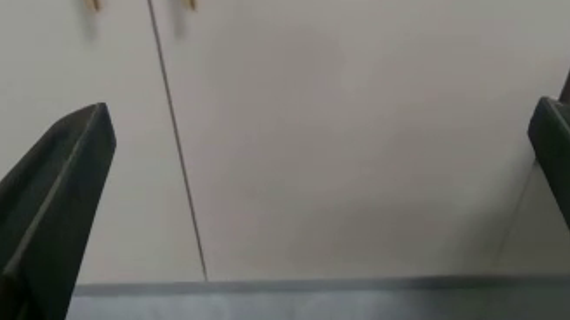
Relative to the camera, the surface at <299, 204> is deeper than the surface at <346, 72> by 0.137 m.
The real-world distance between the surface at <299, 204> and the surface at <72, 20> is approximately 0.329 m.
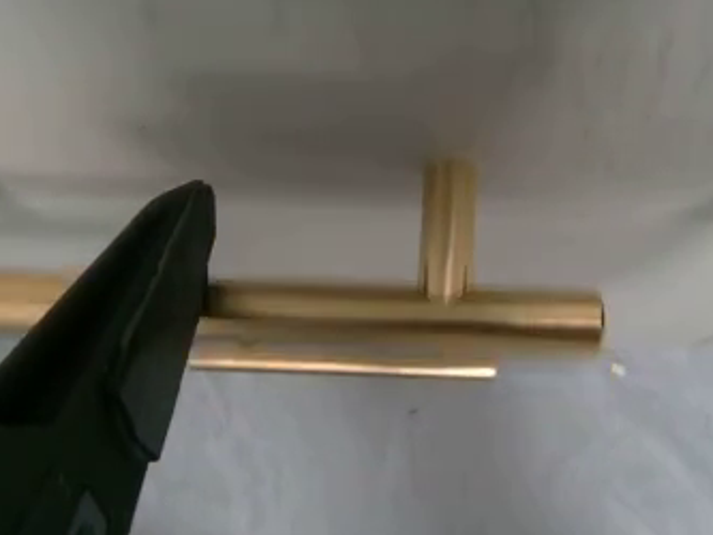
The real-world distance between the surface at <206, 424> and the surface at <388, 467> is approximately 0.140 m.
